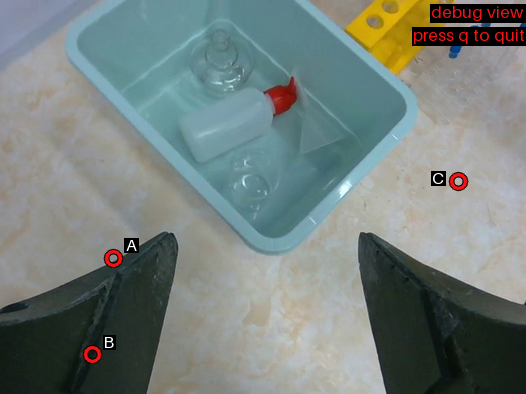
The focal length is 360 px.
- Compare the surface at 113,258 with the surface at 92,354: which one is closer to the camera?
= surface at 92,354
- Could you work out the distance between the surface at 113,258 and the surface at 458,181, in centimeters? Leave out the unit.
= 45
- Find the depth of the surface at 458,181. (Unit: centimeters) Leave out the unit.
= 47
